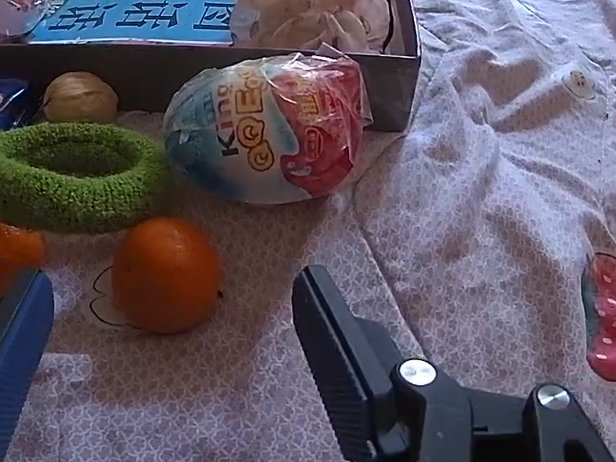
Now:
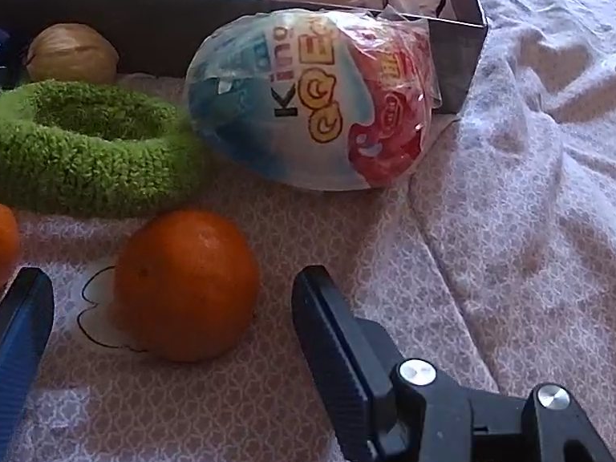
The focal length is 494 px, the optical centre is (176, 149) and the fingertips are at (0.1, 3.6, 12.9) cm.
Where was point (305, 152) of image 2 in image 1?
[251, 178]
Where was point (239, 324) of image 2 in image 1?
[206, 302]
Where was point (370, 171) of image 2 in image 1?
[307, 186]
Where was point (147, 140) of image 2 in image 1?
[113, 175]
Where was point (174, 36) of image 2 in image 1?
[164, 78]
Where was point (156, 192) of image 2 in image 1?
[114, 214]
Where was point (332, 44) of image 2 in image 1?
[260, 95]
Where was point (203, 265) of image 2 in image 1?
[170, 260]
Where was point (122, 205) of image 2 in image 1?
[89, 224]
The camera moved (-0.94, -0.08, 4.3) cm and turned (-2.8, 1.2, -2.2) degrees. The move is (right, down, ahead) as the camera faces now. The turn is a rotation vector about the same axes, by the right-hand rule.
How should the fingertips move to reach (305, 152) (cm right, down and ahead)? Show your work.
Match in image 1: (251, 178)
Lens distortion: small
Corrected for the turn = (251, 178) rotated by (2.8, -1.2, 2.2) degrees = (240, 156)
Shift in x = 240 - 305 = -65 px
Pixels from centre = 240 - 176 = 64 px
Depth = (focal length * move right - pixels from centre * move ahead) / shift = (494 * (-0.94) - 64 * 4.3) / (-65) = (-464.36 - 275.2) / (-65) = -739.56 / (-65) = 11.4 cm
Right of the camera = (x - centre x) * depth / focal length = (305 - 176) * 11.4 / 494 = 3.0 cm
Down from the camera = (y - centre y) * depth / focal length = (152 - 149) * 11.4 / 494 = 0.1 cm
From the fingertips = (right, down, depth) - fingertips = (3.0, 0.1, 11.4) - (0.1, 3.6, 12.9) = (2.9, -3.5, -1.5) cm
Is that point where the fingertips would close? no
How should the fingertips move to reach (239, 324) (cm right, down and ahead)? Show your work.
Match in image 1: (206, 302)
Lens distortion: small
Corrected for the turn = (206, 302) rotated by (2.8, -1.2, 2.2) degrees = (190, 277)
Shift in x = 190 - 239 = -49 px
Pixels from centre = 190 - 176 = 14 px
Depth = (focal length * move right - pixels from centre * move ahead) / shift = (494 * (-0.94) - 14 * 4.3) / (-49) = (-464.36 - 60.2) / (-49) = -524.56 / (-49) = 10.7 cm
Right of the camera: about 1.4 cm
Down from the camera: about 4.0 cm
From the fingertips = (right, down, depth) - fingertips = (1.4, 4.0, 10.7) - (0.1, 3.6, 12.9) = (1.3, 0.4, -2.2) cm
Is that point where the fingertips would close? yes
